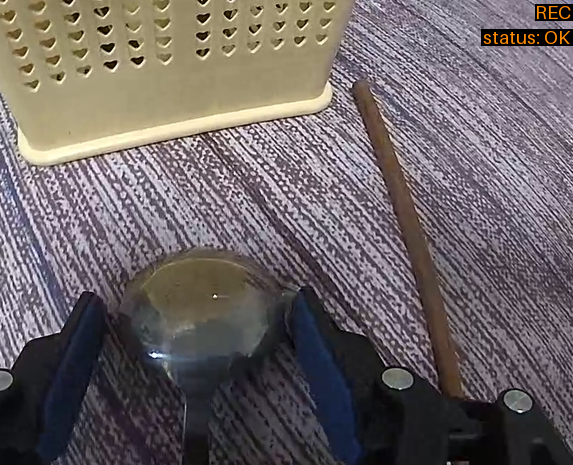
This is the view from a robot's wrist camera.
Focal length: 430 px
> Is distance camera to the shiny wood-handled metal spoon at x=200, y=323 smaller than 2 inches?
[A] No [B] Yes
A
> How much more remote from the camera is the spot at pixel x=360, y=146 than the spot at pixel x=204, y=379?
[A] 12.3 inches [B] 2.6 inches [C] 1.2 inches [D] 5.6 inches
B
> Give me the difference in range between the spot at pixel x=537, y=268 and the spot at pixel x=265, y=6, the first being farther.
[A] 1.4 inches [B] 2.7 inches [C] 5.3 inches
A
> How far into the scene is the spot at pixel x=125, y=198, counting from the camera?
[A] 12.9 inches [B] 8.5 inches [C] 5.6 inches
C
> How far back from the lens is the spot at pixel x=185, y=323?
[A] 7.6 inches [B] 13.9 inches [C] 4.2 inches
C
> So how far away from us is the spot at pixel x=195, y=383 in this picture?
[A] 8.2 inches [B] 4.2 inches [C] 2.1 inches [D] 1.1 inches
B
